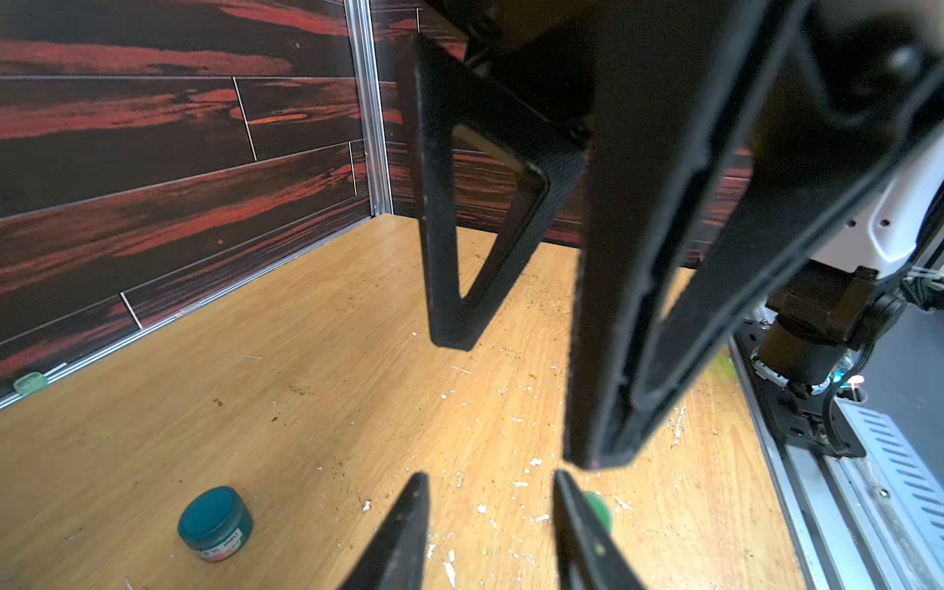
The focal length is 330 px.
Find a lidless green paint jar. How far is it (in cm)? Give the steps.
Position in the image: (214, 527)
Opposite edges: (195, 498), (237, 550)
Size in pixels = √((237 − 195)² + (550 − 498)²) = 67 px
Real size ≈ 4.4 cm
Depth = focal length × real size ÷ size in pixels = 330 × 4.4 ÷ 67 = 21.7 cm
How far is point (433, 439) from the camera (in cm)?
31.0
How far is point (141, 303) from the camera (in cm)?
43.1
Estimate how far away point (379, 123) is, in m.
0.721
